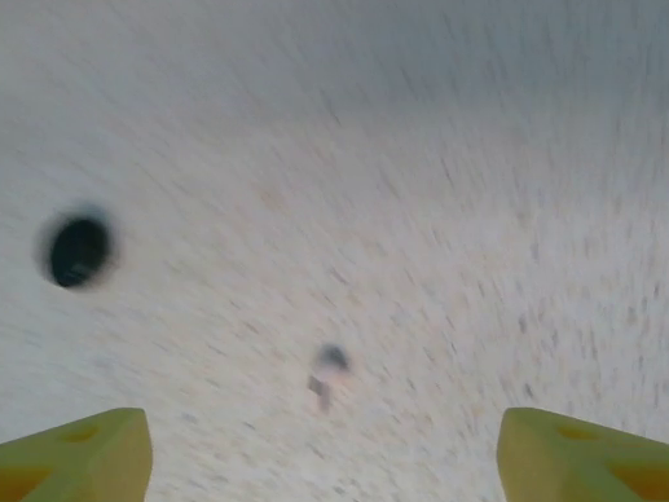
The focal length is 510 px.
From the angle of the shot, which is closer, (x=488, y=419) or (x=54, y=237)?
(x=488, y=419)

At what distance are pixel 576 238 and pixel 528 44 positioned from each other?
0.348 ft

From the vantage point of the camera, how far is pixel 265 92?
31.2cm

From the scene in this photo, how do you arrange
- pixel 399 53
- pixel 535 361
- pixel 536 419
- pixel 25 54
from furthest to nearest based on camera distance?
pixel 25 54 → pixel 399 53 → pixel 535 361 → pixel 536 419

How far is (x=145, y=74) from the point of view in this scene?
0.342 m

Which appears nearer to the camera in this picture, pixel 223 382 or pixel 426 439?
pixel 426 439

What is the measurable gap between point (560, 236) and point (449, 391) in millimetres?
95

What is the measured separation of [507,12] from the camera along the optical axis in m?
0.275

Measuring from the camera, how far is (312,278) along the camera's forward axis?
0.944 feet

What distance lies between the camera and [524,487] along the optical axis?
0.085 metres

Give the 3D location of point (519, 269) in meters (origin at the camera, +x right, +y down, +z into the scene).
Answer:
(0.092, 0.009, 0.257)

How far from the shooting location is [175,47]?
0.337 m

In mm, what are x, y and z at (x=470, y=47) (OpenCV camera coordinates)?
(74, -112, 278)

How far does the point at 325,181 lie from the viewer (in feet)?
0.960

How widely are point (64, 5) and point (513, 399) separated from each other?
0.410 m

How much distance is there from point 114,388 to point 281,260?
13.8 cm

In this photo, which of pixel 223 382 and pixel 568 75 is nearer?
pixel 568 75

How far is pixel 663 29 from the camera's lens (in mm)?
251

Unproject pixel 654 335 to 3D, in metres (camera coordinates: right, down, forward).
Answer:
(0.146, 0.039, 0.236)

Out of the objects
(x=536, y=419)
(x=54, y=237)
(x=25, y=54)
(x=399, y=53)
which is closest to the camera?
(x=536, y=419)

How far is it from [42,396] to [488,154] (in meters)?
0.321

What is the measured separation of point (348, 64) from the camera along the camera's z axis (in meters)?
0.298

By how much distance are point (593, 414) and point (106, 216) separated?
30.7 centimetres
